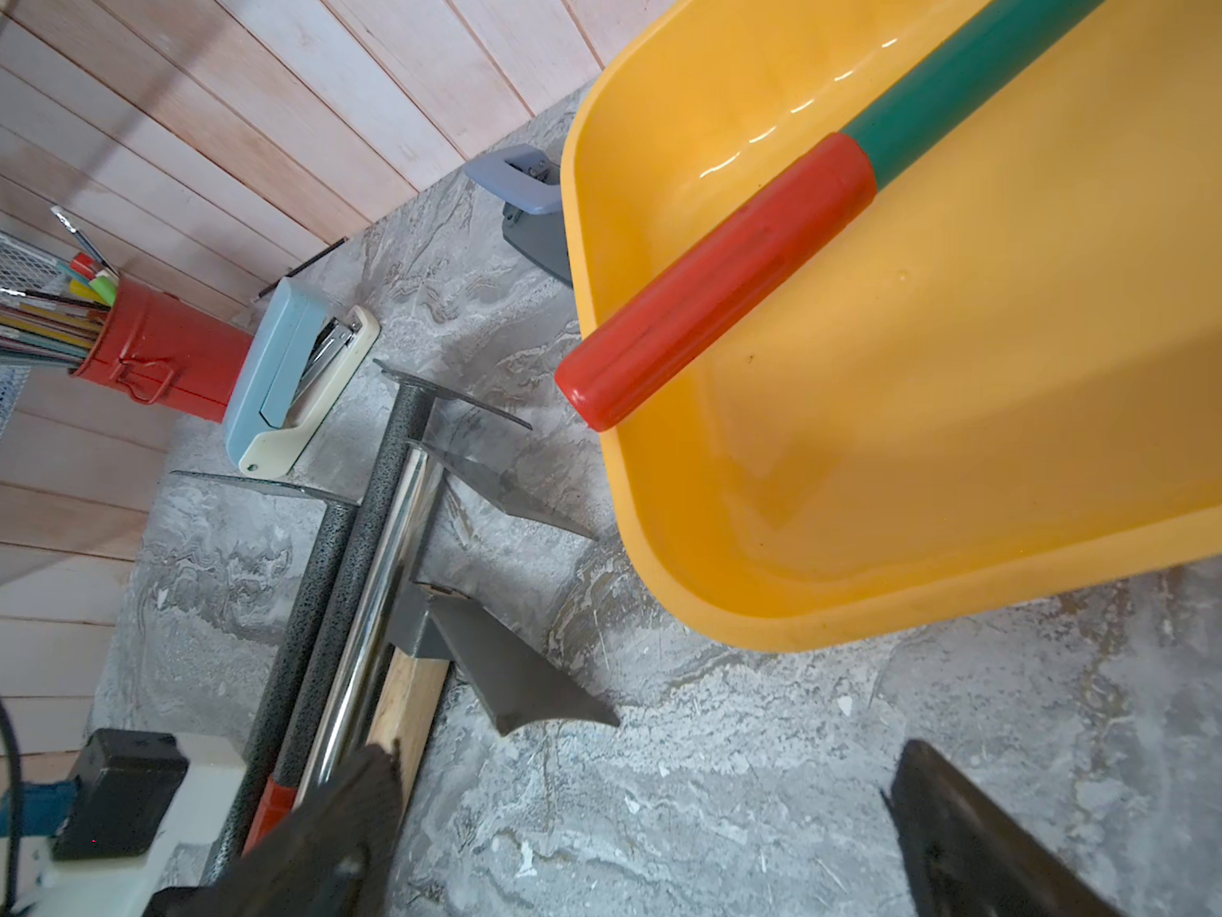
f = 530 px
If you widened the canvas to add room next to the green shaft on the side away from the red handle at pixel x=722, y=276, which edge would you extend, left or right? right
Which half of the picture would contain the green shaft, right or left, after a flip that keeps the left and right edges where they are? right
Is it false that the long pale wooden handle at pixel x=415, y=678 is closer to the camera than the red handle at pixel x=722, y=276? yes
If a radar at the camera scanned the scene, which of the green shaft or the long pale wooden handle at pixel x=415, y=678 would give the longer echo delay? the long pale wooden handle
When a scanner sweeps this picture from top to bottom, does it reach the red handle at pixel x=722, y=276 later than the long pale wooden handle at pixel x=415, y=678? no
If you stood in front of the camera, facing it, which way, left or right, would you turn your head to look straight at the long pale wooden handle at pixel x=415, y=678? right
